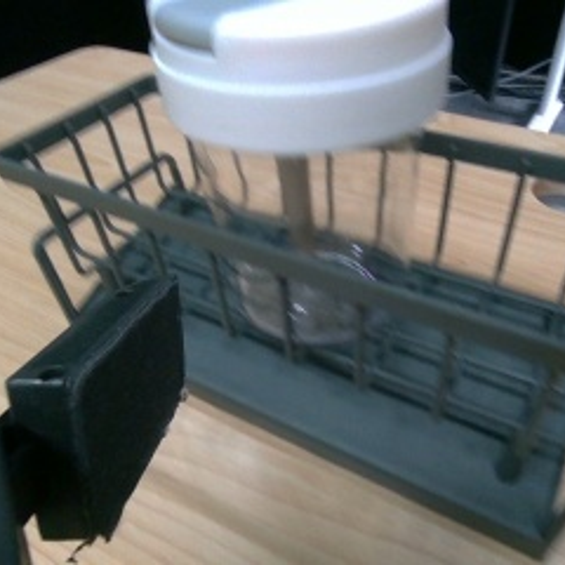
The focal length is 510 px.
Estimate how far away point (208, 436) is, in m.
0.217
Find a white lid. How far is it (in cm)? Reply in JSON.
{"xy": [295, 76], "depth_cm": 11.4}
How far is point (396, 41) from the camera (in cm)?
11.7
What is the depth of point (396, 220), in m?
0.156
